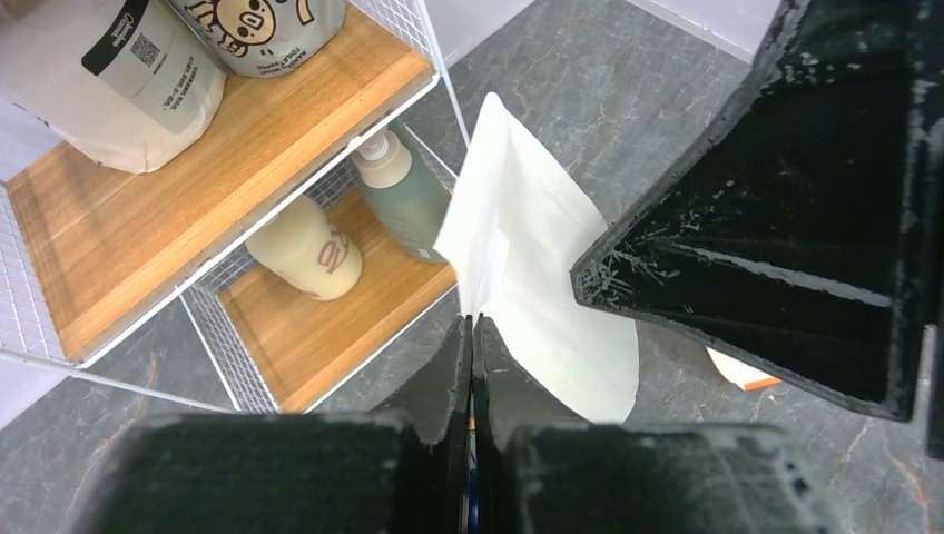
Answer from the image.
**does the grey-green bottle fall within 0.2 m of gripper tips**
No

